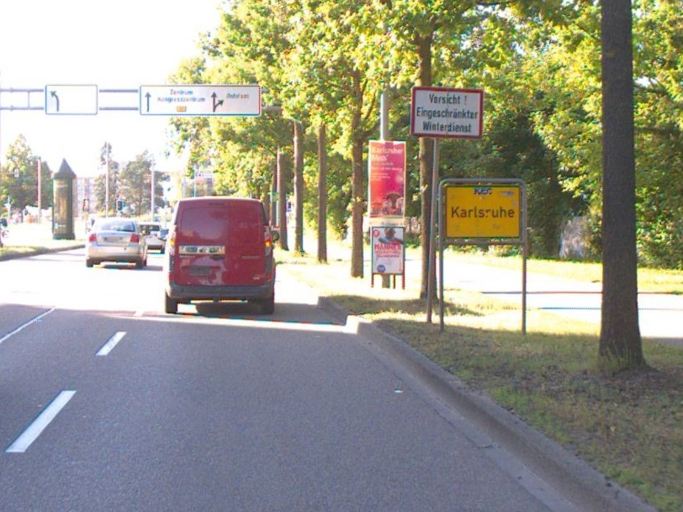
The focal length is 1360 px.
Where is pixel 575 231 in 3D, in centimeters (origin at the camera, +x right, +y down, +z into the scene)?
(893, -91, 5255)

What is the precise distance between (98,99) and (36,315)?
35.9m

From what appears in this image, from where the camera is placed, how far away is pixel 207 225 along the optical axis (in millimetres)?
20373

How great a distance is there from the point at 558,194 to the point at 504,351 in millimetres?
39554

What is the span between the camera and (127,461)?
8.38 metres

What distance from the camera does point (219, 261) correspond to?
2041cm

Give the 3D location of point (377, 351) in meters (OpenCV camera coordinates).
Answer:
(0.39, 1.01, 15.21)

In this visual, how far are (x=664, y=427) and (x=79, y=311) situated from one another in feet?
45.2

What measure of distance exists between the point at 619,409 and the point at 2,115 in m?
48.2

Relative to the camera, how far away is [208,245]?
20.4 m

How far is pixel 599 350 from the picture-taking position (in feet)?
46.6

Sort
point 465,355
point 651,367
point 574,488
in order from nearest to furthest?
point 574,488 < point 651,367 < point 465,355

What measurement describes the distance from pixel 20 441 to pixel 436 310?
1104 cm

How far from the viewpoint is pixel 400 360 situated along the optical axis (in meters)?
14.2

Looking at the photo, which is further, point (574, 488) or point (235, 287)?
point (235, 287)

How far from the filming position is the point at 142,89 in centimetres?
5510

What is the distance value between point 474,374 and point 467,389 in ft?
2.09

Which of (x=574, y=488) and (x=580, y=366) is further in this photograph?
(x=580, y=366)

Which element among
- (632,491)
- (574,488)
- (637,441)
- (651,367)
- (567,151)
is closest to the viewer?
(632,491)

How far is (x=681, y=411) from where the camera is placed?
964 centimetres

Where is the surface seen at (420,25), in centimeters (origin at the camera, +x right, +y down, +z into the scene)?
(109, -302, 1869)

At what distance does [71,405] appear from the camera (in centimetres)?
1088

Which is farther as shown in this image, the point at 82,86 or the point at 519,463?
the point at 82,86
